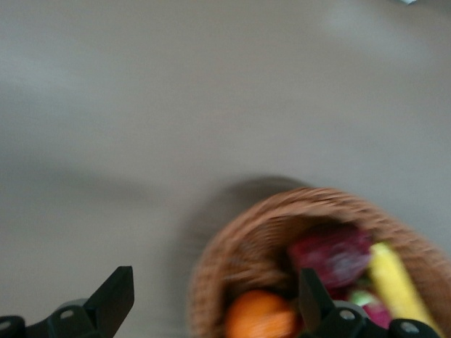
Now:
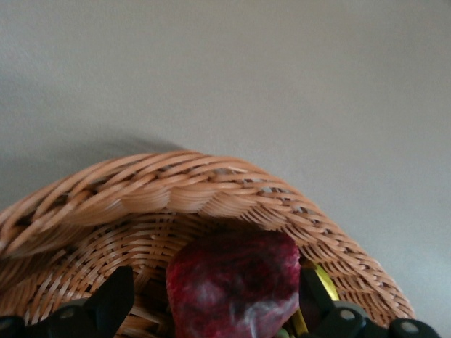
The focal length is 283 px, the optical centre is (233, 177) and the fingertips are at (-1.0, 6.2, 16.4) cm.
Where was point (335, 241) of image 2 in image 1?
[389, 225]
